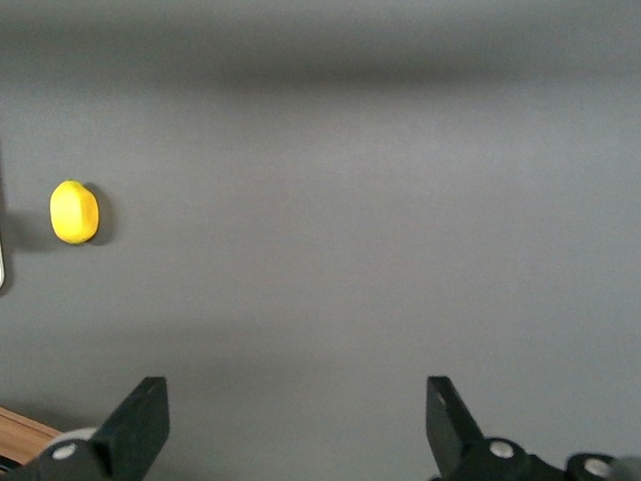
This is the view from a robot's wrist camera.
Query: If I'm looking through this camera, how far away is pixel <25, 193>?
Result: 571 millimetres
Query: pixel <529, 221> further than 300 millimetres from cam
Result: Yes
Query: How far from the camera would you say pixel <153, 198> is?
Result: 576 millimetres
Query: Quick one: depth of pixel <303, 389>?
Result: 619 millimetres
